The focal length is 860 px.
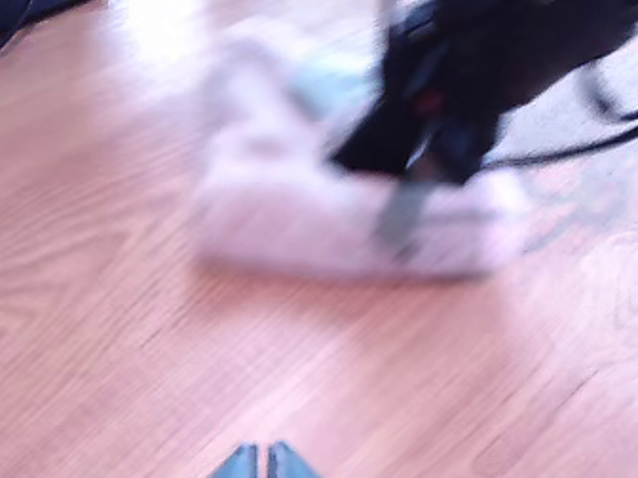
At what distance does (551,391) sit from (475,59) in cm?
13.4

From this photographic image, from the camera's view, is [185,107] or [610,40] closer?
[610,40]

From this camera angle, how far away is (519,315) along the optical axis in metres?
0.376

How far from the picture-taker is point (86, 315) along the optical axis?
345mm

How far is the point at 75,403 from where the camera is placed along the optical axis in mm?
316

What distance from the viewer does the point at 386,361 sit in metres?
0.349

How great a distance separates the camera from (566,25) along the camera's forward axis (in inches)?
13.05

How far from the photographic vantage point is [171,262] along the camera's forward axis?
1.218 ft

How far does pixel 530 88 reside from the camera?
13.95 inches

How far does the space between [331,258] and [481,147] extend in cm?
8.0

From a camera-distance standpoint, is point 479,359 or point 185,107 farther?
point 185,107

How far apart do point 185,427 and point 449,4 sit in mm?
194

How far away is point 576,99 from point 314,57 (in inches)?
5.66

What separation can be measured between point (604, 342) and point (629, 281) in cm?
4.0

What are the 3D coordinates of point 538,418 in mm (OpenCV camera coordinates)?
(84, 70, 340)

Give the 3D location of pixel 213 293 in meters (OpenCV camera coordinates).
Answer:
(-0.045, 0.023, 0.362)

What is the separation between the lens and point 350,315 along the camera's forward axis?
0.364 meters

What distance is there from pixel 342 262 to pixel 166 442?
11.9 cm

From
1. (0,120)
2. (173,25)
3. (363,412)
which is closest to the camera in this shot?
(363,412)

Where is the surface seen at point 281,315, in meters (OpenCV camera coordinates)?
(-0.015, 0.032, 0.359)

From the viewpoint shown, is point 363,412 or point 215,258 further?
point 215,258

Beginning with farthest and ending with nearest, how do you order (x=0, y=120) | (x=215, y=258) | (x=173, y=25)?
(x=173, y=25) > (x=0, y=120) > (x=215, y=258)

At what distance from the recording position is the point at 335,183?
42.0 centimetres
